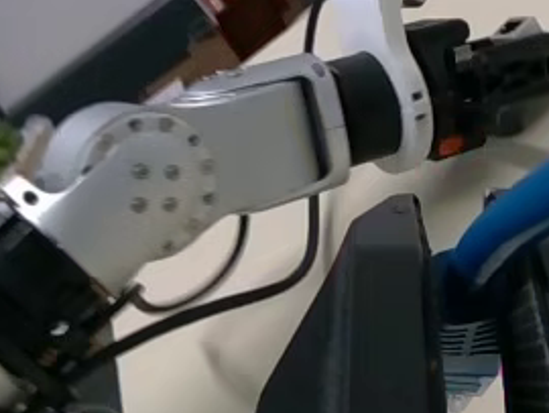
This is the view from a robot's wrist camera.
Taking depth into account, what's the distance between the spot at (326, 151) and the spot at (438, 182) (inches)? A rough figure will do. 3
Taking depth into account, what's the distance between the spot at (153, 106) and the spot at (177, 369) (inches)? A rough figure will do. 6
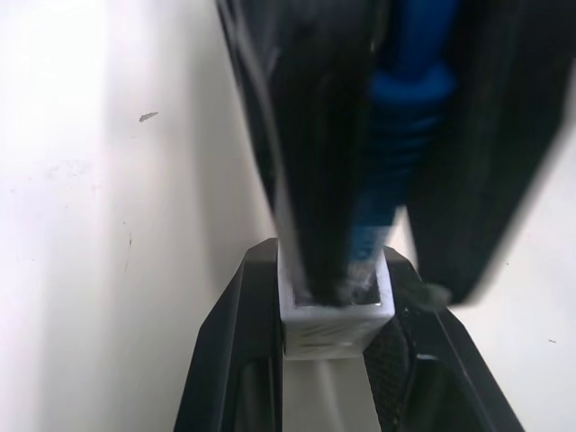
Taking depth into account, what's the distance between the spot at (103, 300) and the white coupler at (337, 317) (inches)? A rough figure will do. 3
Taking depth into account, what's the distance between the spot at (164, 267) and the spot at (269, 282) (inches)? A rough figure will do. 2
